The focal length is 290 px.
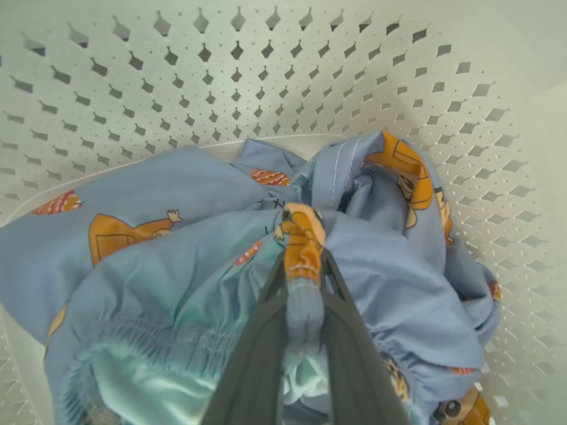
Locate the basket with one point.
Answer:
(231, 76)

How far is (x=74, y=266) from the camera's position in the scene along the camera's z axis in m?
0.139

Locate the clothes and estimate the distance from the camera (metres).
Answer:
[184, 260], 0.128 metres

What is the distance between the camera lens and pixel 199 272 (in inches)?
5.02

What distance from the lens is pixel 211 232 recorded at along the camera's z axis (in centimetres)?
13.3

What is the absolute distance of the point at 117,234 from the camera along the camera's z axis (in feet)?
0.479

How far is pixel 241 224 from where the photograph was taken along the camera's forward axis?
134 millimetres

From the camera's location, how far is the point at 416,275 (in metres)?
0.115

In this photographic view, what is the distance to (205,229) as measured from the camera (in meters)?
0.134
